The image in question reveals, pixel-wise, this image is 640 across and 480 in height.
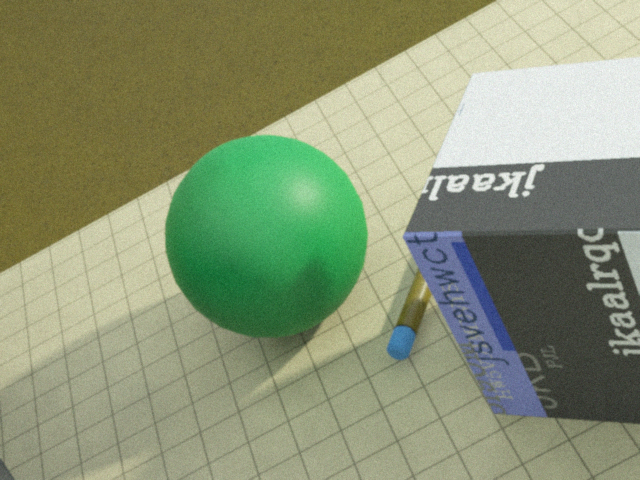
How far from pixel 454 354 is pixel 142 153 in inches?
70.73

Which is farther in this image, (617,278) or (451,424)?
(451,424)

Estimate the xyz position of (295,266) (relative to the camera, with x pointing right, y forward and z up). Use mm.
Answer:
(-8, 355, -8)

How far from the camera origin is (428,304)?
0.381 meters

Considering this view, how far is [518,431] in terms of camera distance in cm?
33.1

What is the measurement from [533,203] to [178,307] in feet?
0.625

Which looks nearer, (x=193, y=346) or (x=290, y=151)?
(x=290, y=151)

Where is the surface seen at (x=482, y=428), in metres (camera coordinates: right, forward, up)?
(0.047, 0.337, -0.055)

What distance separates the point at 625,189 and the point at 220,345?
182 millimetres

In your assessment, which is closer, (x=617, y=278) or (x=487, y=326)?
(x=617, y=278)

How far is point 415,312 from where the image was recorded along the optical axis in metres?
0.372

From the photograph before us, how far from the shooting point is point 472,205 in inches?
11.31

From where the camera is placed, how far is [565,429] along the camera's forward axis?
12.77 inches

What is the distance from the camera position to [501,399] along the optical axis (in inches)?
13.01

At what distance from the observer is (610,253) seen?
0.268 m

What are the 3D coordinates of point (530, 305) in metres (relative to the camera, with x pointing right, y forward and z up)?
(0.053, 0.293, -0.017)

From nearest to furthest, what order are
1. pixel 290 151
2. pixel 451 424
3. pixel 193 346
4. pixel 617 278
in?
1. pixel 617 278
2. pixel 451 424
3. pixel 290 151
4. pixel 193 346

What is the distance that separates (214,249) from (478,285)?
0.095m

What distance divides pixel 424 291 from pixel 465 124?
0.268ft

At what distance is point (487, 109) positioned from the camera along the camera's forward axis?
31.2 cm

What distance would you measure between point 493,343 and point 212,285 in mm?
95

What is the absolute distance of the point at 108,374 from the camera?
42.4 centimetres

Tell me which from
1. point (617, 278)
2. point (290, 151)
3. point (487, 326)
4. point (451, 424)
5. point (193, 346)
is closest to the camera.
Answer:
point (617, 278)
